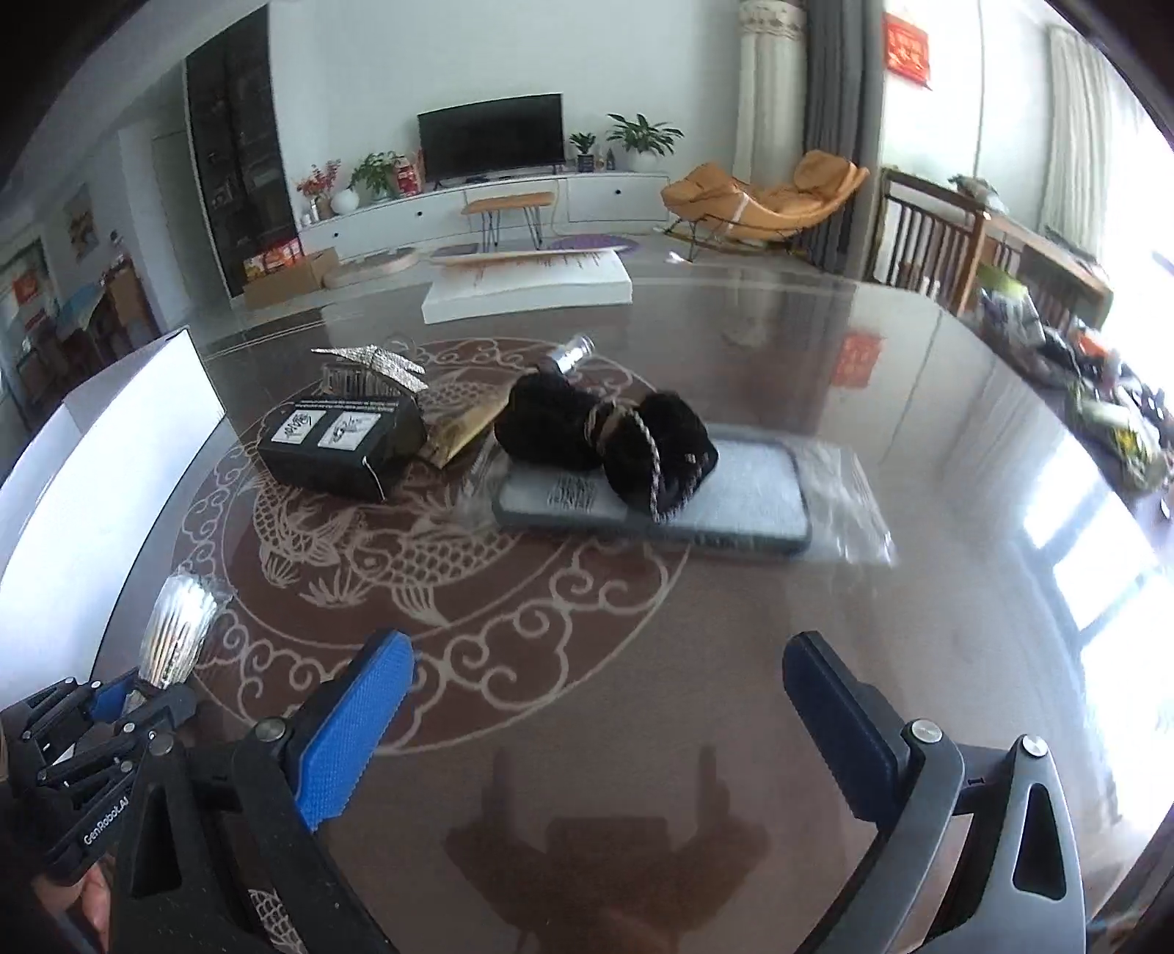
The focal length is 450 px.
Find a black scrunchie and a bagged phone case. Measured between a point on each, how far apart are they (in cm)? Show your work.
Black scrunchie: pixel (608, 445), depth ~ 21.2 cm
Bagged phone case: pixel (748, 495), depth ~ 22.4 cm
Difference in the image plane ~ 7.7 cm
Depth difference = 22.4 - 21.2 = 1.2 cm
Straight-line distance = sqrt(difference in the image plane**2 + depth difference**2) = sqrt(7.7**2 + 1.2**2) = 7.8 cm
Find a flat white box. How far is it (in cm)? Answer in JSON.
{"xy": [529, 287], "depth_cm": 40.0}
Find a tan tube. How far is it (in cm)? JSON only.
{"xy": [470, 430], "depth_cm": 26.6}
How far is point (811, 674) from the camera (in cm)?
9.6
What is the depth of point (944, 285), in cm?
149.0
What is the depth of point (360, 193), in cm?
216.4
